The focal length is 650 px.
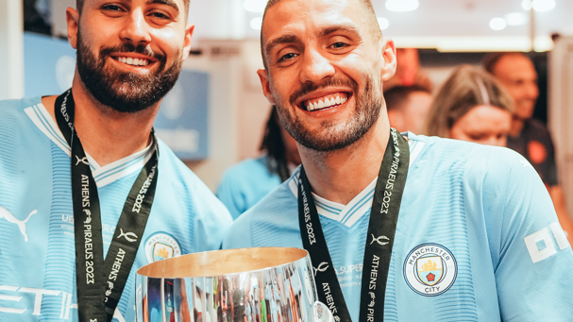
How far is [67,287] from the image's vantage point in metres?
1.40

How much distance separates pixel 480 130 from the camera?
111 inches

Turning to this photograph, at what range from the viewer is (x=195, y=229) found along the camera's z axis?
1.64m

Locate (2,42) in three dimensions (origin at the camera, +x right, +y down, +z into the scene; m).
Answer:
(-1.12, -0.47, 2.50)

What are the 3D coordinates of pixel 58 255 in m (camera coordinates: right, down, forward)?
(-0.50, 0.21, 1.42)

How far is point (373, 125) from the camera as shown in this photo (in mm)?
1455

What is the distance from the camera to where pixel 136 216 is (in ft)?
5.03

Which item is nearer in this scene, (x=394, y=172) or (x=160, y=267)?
(x=160, y=267)

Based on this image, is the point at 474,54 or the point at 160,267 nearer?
the point at 160,267

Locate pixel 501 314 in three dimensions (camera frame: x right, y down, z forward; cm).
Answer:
(44, 31, 135)

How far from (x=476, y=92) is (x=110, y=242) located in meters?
1.91

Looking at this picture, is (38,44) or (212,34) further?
(212,34)

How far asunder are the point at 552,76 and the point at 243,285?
12.4 ft

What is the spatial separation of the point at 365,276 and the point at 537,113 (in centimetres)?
312

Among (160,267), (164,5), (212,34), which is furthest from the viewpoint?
(212,34)

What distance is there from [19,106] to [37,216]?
314 millimetres

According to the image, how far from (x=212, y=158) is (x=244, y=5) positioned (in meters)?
1.14

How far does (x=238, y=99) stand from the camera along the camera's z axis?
4664 millimetres

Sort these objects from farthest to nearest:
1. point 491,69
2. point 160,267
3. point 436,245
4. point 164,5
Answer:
point 491,69, point 164,5, point 436,245, point 160,267

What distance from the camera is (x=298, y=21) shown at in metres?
1.42

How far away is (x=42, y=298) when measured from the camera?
1.37 meters

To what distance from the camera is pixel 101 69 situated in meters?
1.55

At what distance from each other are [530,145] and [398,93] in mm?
789
